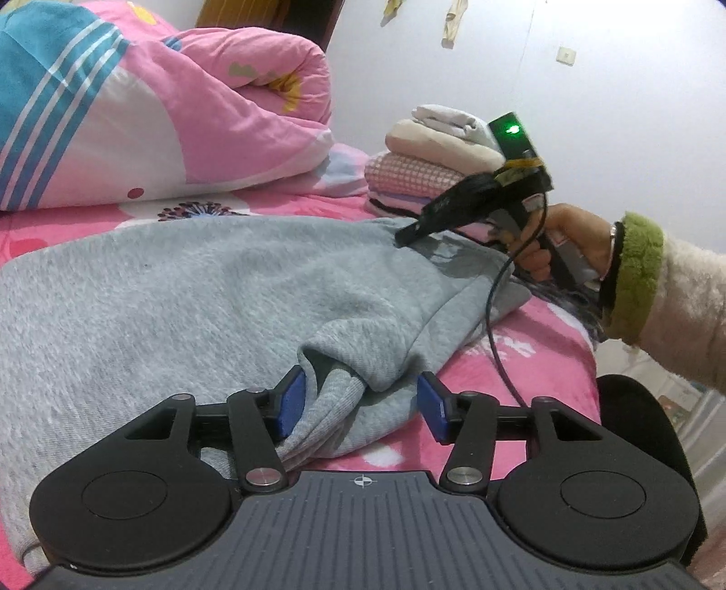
Figure out whether the spot at pixel column 173, row 118 or the spot at pixel column 553, row 137 is nearer the camera.
=> The spot at pixel column 173, row 118
Figure out whether the spot at pixel column 631, row 290 or the spot at pixel column 288, row 420 is nearer the camera.
=> The spot at pixel column 288, row 420
Figure out whether the spot at pixel column 110, row 410 or the spot at pixel column 93, row 218 is nearer the camera.
=> The spot at pixel column 110, row 410
What's the z-distance of the spot at pixel column 635, row 325 from the camera?
=> Approx. 10.2 inches
